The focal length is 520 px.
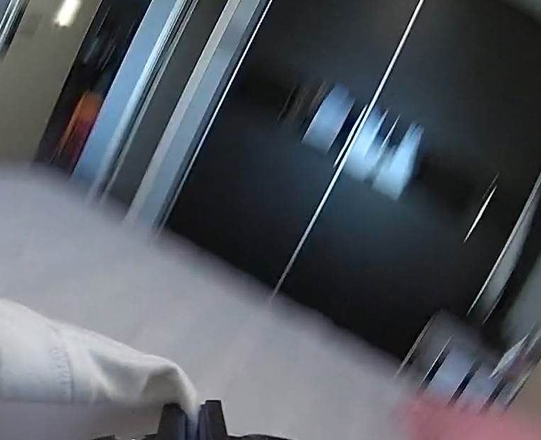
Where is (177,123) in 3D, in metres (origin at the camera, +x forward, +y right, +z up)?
(2.666, -0.465, 0.496)

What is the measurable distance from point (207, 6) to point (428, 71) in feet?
6.135

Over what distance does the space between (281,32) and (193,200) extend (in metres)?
0.972

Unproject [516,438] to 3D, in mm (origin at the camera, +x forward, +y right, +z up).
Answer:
(1056, 581, -474)

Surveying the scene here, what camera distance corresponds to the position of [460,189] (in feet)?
8.108

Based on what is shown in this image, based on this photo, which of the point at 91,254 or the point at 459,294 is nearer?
the point at 91,254

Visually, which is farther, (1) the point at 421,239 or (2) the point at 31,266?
(1) the point at 421,239

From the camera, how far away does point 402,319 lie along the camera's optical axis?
254.0cm

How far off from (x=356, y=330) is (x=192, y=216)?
1.015 metres

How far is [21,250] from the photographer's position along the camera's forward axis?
1160mm

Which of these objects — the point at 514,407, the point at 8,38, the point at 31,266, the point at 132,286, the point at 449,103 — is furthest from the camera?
the point at 449,103

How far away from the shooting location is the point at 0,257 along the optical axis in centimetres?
106.7

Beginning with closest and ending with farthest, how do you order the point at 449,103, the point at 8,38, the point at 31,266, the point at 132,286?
the point at 31,266, the point at 132,286, the point at 8,38, the point at 449,103

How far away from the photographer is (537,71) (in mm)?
2360

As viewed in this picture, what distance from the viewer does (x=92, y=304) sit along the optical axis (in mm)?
1089

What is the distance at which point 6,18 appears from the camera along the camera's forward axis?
6.643 ft

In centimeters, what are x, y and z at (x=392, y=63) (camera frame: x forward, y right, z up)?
(247.8, 60.2, 76.2)

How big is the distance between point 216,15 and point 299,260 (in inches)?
79.63

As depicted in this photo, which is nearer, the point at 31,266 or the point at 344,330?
the point at 31,266

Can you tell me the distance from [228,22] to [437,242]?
1462mm

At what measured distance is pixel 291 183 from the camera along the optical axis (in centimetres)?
263.7

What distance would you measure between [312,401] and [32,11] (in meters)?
2.021

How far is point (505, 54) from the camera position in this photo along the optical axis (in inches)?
93.72
